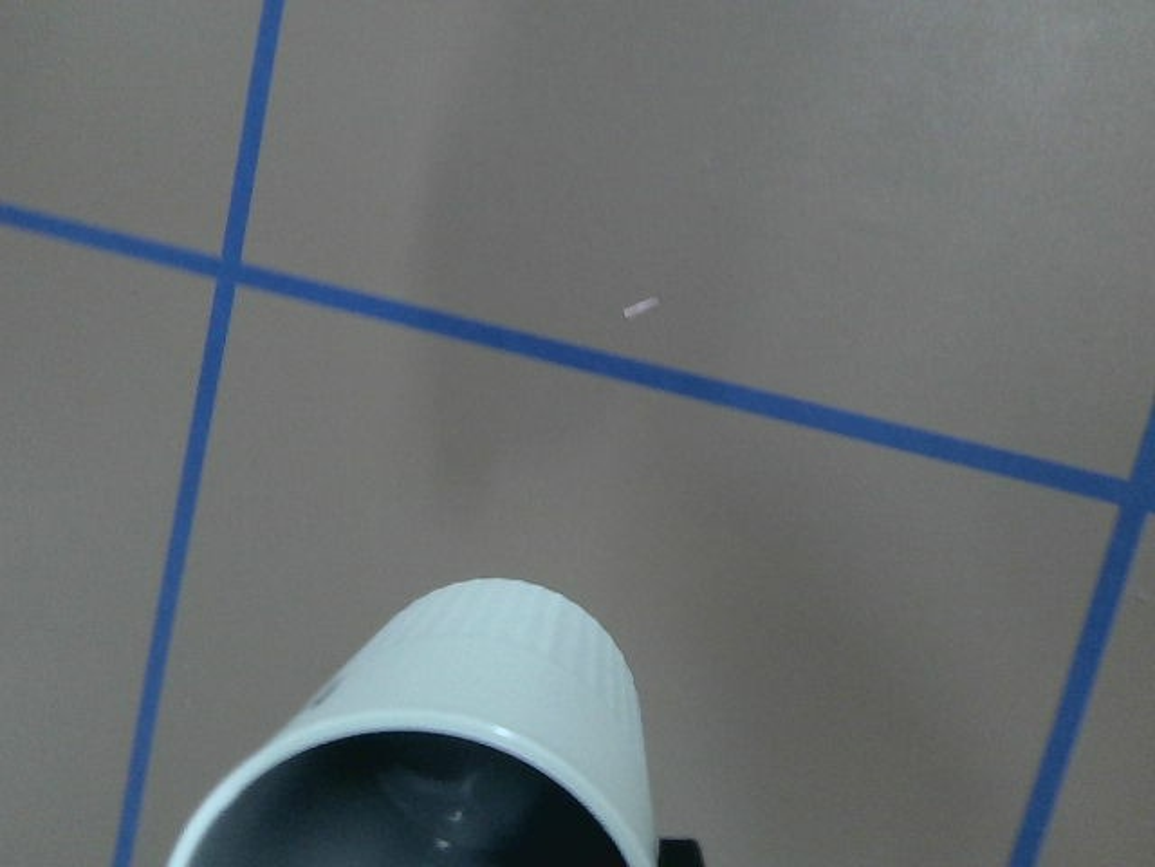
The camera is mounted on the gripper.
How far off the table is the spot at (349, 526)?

0.0 cm

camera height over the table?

34.8 cm

